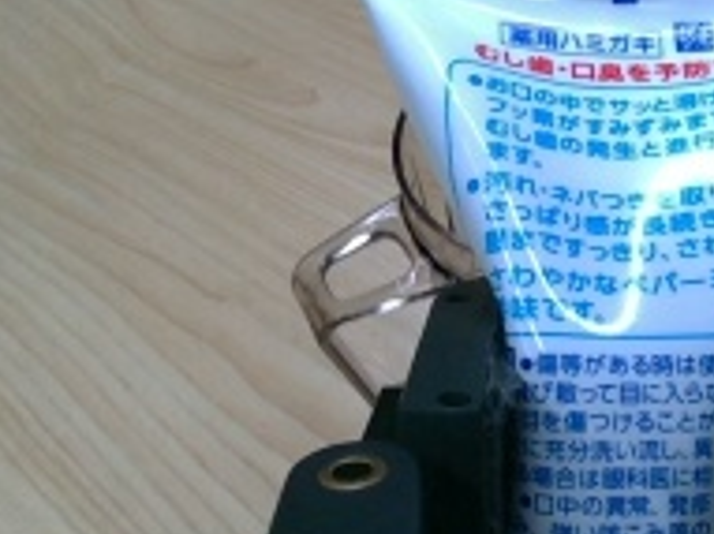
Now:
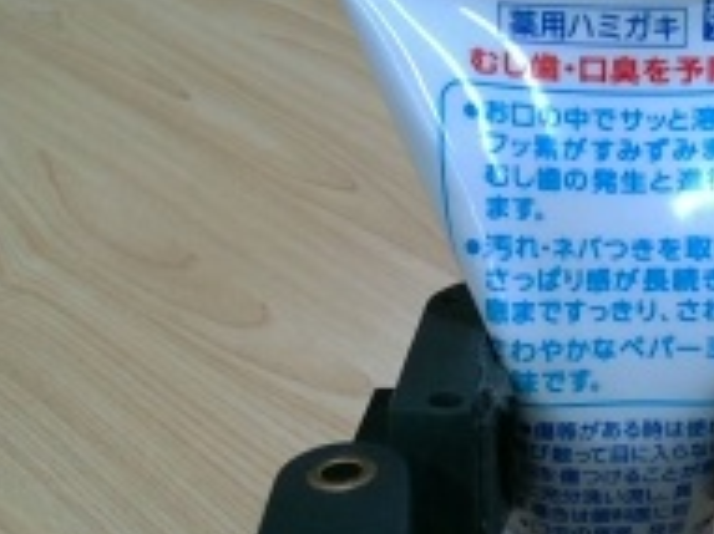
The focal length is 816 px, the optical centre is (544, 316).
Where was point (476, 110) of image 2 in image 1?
moved
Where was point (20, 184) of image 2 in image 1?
[107, 15]
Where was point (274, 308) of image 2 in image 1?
[321, 92]
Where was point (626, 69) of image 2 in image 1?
moved
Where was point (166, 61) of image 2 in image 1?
out of view
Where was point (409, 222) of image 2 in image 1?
hidden
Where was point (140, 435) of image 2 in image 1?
[218, 178]
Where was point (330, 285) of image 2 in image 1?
[367, 75]
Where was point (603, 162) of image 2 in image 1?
moved
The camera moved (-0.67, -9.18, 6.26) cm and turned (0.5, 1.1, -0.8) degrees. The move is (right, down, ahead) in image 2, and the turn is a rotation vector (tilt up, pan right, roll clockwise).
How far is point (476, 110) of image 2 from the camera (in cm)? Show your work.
Match in image 1: it moved, so can't triangulate
Depth ≈ 7.9 cm
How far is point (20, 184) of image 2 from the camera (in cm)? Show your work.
Match in image 1: (107, 15)
Lens distortion: small
With the camera's turn undone = (107, 15) rotated by (-0.5, -1.1, 0.8) degrees = (92, 14)
Disparity in y = 14 - 184 = -170 px
Pixels from centre = 14 - 316 = -302 px
Depth = (focal length * move down - pixels from centre * move ahead) / disparity = (816 * (-9.18) - (-302) * 6.26) / (-170) = (-7490.88 - (-1890.52)) / (-170) = -5600.36 / (-170) = 32.9 cm
